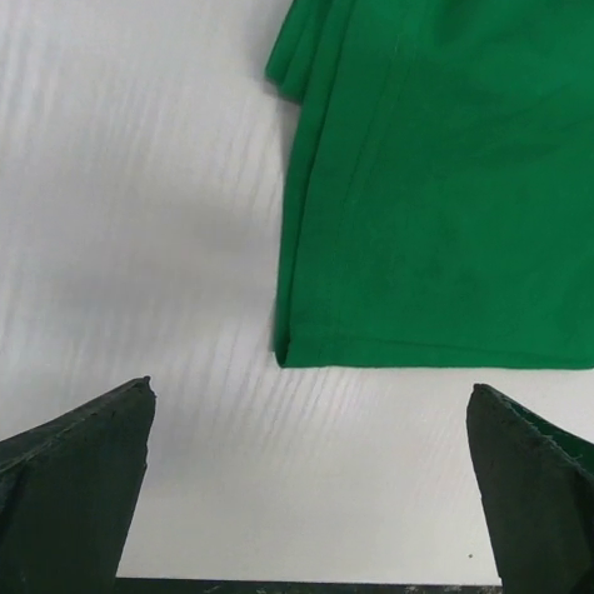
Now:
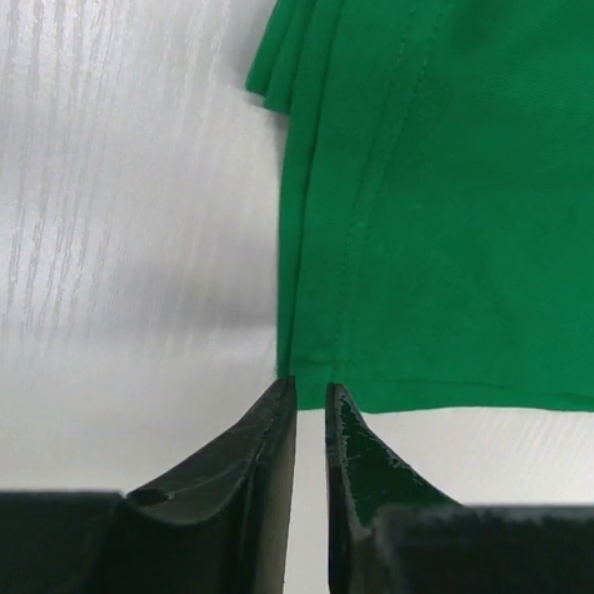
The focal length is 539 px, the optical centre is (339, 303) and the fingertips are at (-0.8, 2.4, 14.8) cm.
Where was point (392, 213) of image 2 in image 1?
[377, 190]
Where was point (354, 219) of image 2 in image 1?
[346, 196]
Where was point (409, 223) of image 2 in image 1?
[391, 199]
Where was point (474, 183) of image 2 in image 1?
[443, 161]
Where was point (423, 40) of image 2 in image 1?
[413, 32]
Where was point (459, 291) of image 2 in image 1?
[432, 261]
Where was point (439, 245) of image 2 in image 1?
[415, 218]
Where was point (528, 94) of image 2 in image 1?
[485, 83]
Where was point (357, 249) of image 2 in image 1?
[347, 224]
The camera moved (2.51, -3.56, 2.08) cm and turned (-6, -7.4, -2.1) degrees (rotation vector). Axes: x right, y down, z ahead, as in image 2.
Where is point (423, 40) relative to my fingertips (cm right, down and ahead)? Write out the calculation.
In image 1: (413, 32)
Lens distortion: small
With the camera's turn undone = (413, 32) rotated by (6, 7.4, 2.1) degrees = (505, -48)
Disparity in y = -48 − 40 = -88 px
Pixels from centre = -48 − 303 = -351 px
Depth = (focal length × move down − pixels from centre × move ahead) / disparity = (539 × (-3.56) − (-351) × 2.08) / (-88) = (-1918.84 − (-730.08)) / (-88) = -1188.76 / (-88) = 13.5 cm
Right of the camera = (x − centre x) × depth / focal length = (423 − 339) × 13.5 / 539 = 2.1 cm
Down from the camera = (y − centre y) × depth / focal length = (40 − 303) × 13.5 / 539 = -6.6 cm
Offset = (right, down, depth) − fingertips = (2.1, -6.6, 13.5) − (-0.8, 2.4, 14.8) = (2.9, -9.0, -1.3) cm
If I closed now, would that point be between the fingertips? no
